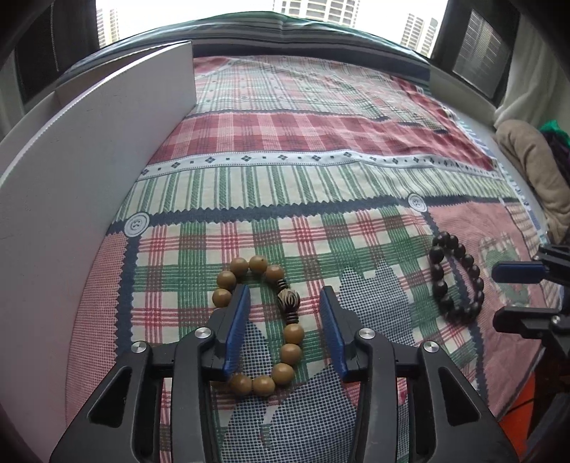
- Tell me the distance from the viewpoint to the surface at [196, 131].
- 8.1 in
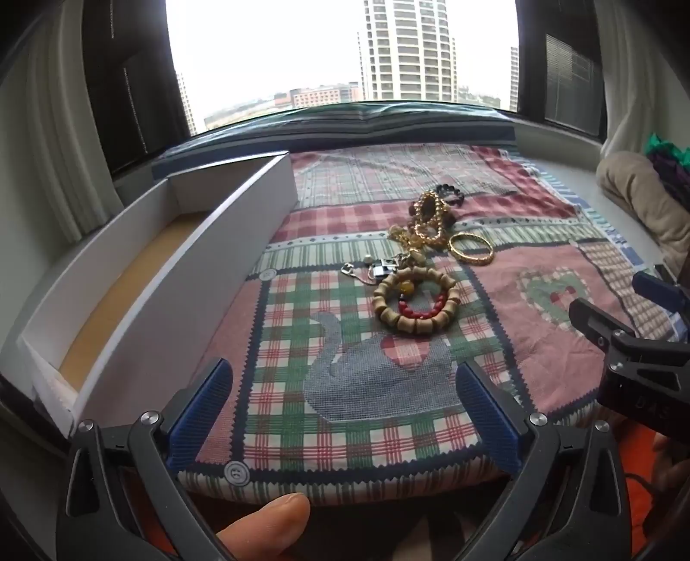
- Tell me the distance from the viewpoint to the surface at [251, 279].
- 12.8 in
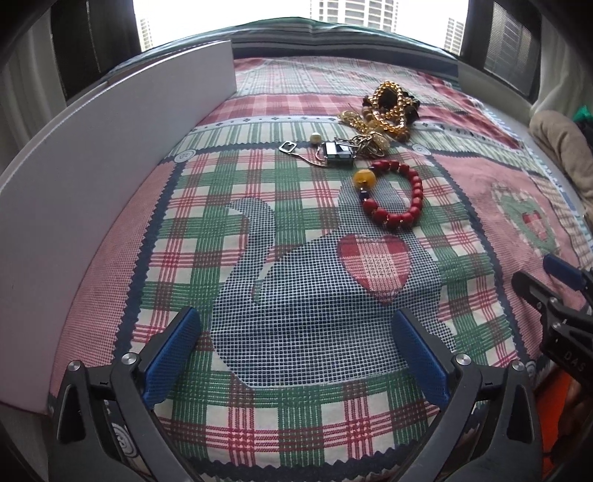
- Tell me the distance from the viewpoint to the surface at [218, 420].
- 2.9 in
